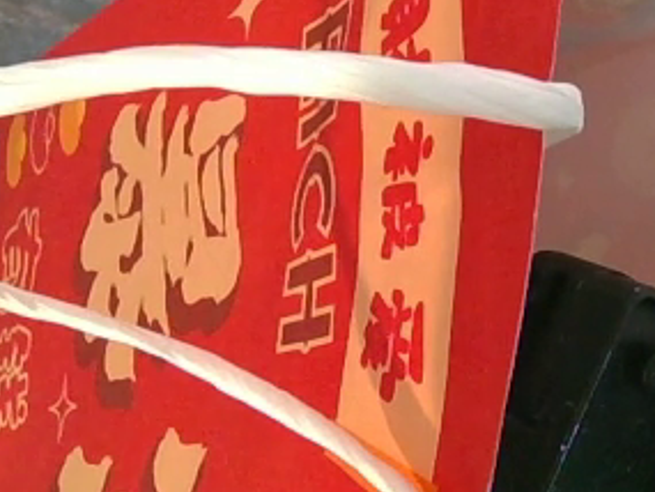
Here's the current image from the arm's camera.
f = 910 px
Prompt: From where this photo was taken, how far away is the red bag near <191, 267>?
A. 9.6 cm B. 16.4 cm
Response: B.

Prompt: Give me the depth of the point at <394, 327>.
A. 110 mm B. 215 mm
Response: A.

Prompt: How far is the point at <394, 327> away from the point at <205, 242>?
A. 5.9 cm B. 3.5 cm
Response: A.

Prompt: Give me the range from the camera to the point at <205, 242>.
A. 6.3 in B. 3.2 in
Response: A.

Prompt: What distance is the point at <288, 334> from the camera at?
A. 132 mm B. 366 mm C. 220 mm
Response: A.

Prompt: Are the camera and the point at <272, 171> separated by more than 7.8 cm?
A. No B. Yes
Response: B.

